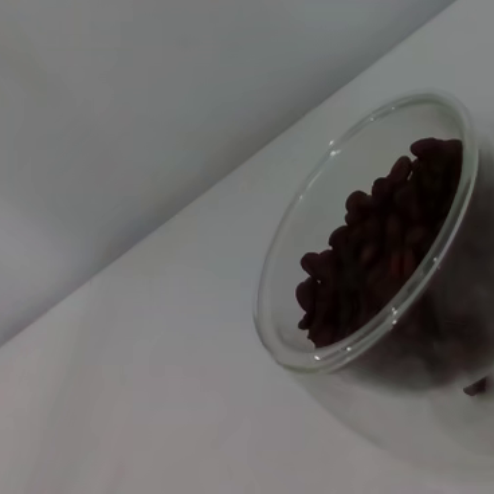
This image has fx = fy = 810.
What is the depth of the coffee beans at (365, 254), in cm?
22.7
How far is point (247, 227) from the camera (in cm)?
44.7
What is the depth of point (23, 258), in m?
0.63
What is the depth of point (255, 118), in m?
0.51
